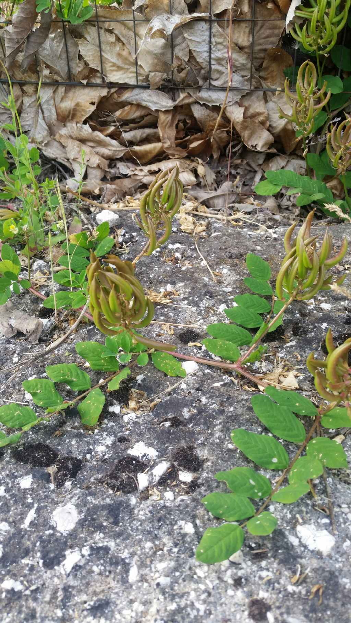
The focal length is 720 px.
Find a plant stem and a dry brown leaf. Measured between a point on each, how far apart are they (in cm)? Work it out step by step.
Plant stem: pixel (268, 327), depth ≈ 39.8 cm
Dry brown leaf: pixel (37, 38), depth ≈ 66.1 cm
Offset across the image ≈ 31.4 cm
Depth offset = 66.1 - 39.8 = 26.3 cm
Straight-line distance = √(offset across the image² + depth offset²) = √(31.4² + 26.3²) = 41.0 cm
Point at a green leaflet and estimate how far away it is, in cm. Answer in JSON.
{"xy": [261, 449], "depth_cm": 35.5}
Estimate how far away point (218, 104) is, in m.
0.66
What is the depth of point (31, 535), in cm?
34.7
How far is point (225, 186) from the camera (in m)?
0.65
